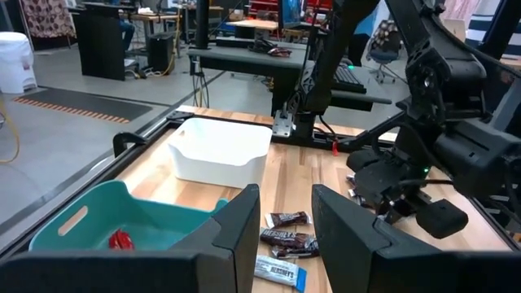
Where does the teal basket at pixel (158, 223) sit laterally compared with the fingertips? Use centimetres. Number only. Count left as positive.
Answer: 17.0
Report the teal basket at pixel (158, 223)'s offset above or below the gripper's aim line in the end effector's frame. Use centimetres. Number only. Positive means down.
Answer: 18.7
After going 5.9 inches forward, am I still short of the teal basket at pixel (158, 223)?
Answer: Yes.
